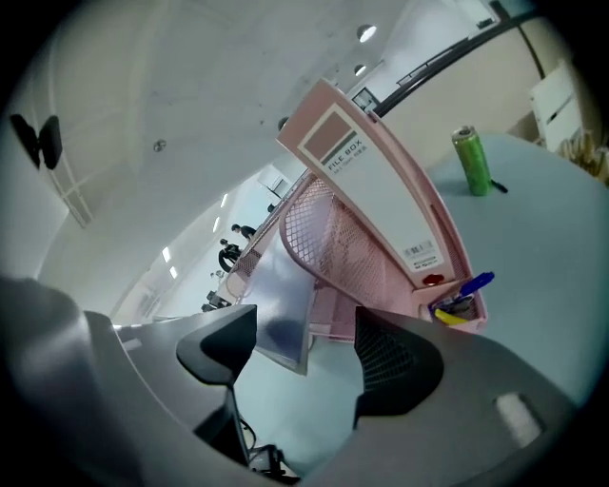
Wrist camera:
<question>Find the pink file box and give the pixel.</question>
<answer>(381,190)</answer>
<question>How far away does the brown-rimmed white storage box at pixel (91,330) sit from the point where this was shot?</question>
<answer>no brown-rimmed white storage box visible</answer>
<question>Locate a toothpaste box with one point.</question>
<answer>no toothpaste box in view</answer>
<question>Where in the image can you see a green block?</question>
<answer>not in view</answer>
